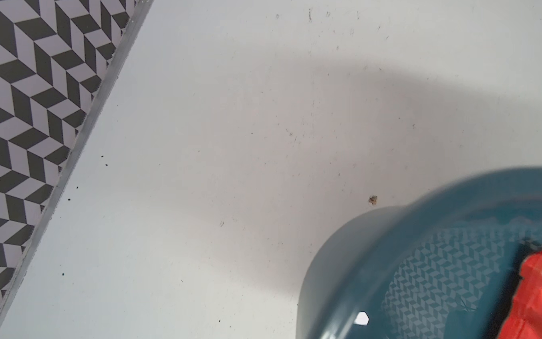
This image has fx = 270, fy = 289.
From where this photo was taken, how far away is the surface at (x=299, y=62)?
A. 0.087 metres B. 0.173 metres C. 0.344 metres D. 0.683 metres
C.
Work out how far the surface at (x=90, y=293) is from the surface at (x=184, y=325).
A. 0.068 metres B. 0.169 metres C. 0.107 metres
C.
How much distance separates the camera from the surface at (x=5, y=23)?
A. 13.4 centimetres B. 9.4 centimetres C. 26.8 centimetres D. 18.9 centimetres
C.
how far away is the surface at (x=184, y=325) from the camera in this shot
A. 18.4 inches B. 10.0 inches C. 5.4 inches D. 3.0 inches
B.
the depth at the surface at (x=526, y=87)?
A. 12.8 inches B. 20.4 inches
A.
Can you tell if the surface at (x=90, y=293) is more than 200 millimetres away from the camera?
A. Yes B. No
A.
